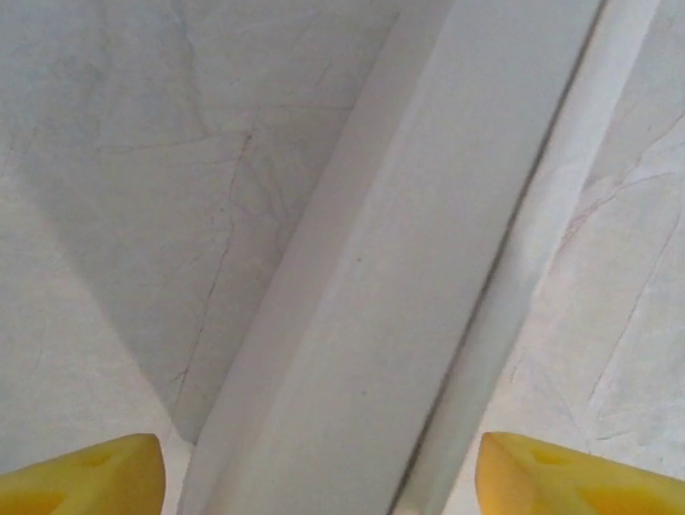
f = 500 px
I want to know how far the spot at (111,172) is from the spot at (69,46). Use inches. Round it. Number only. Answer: 2
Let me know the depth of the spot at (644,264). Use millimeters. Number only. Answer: 236
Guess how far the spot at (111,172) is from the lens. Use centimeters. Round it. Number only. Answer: 19
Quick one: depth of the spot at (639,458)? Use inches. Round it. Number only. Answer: 9
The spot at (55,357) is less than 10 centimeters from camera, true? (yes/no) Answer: No.
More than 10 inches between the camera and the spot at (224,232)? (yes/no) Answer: No.
